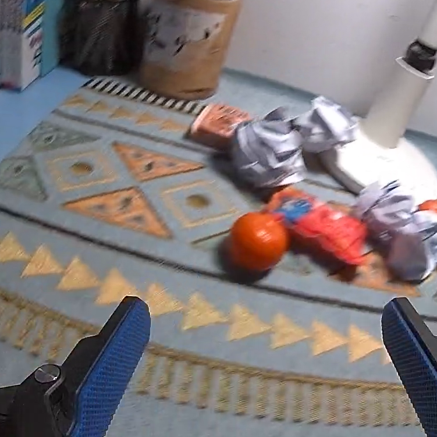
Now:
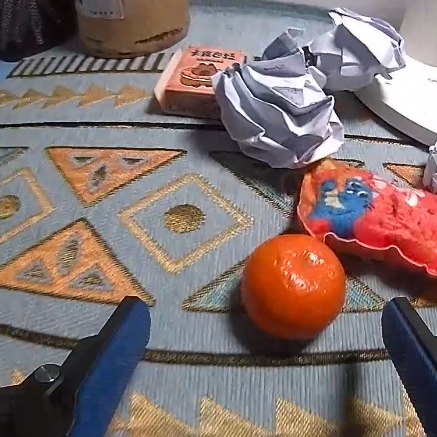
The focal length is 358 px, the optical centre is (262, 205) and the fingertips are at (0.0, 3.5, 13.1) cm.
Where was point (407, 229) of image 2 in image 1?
[330, 229]
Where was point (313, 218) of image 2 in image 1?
[275, 213]
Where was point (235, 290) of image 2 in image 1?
[223, 242]
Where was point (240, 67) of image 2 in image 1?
[249, 122]
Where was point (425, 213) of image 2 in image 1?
[343, 224]
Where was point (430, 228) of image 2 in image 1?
[345, 232]
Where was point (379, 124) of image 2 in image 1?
[332, 177]
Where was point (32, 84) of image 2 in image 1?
[102, 97]
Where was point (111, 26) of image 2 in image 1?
[167, 75]
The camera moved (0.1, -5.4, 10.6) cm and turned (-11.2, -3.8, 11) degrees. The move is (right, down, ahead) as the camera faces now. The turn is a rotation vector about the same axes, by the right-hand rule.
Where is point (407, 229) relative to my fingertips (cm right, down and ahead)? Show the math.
In image 1: (330, 229)
Lens distortion: large, but it mostly cancels out here
With the camera's turn undone = (330, 229) rotated by (11.2, 3.8, -11) degrees = (352, 143)
Parallax in y = 143 - 229 = -86 px
Pixels from centre = 143 - 205 = -62 px
Depth = (focal length · move down - pixels from centre · move ahead) / parallax = (358 · (-5.4) - (-62) · 10.6) / (-86) = (-1933.2 - (-657.2)) / (-86) = -1276 / (-86) = 14.8 cm
Right of the camera ≈ 6.4 cm
Down from the camera ≈ 1.1 cm
From the fingertips = (right, down, depth) - fingertips = (6.4, 1.1, 14.8) - (0.0, 3.5, 13.1) = (6.4, -2.4, 1.7) cm
Between the fingers? no
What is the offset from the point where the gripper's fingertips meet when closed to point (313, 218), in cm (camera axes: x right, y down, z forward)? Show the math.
In image 1: (275, 213)
Lens distortion: small
With the camera's turn undone = (275, 213) rotated by (11.2, 3.8, -11) degrees = (294, 138)
Parallax in y = 138 - 218 = -80 px
Pixels from centre = 138 - 205 = -67 px
Depth = (focal length · move down - pixels from centre · move ahead) / parallax = (358 · (-5.4) - (-67) · 10.6) / (-80) = (-1933.2 - (-710.2)) / (-80) = -1223 / (-80) = 15.3 cm
Right of the camera = (x - centre x) · depth / focal length = (313 - 262) · 15.3 / 358 = 2.2 cm
Down from the camera = (y - centre y) · depth / focal length = (218 - 205) · 15.3 / 358 = 0.6 cm
From the fingertips = (right, down, depth) - fingertips = (2.2, 0.6, 15.3) - (0.0, 3.5, 13.1) = (2.2, -2.9, 2.2) cm
Between the fingers? no
